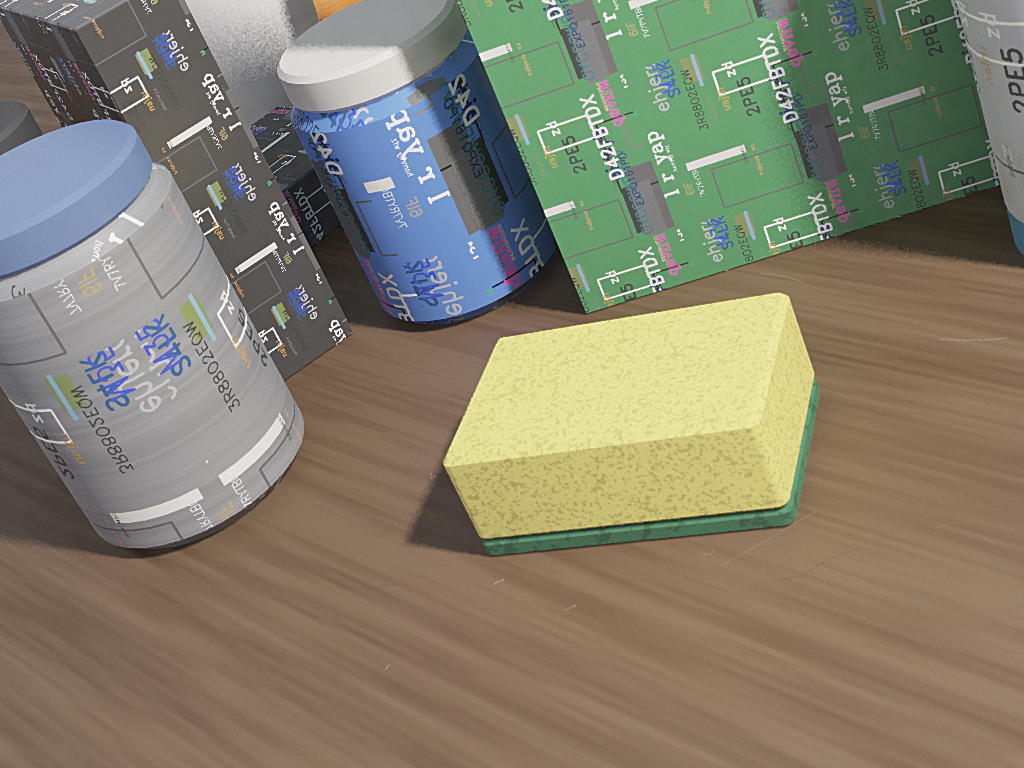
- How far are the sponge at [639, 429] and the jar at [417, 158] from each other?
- 6.7 inches.
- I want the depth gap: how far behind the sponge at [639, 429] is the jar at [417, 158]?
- 4.9 inches.
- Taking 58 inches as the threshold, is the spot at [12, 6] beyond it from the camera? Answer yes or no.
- No.
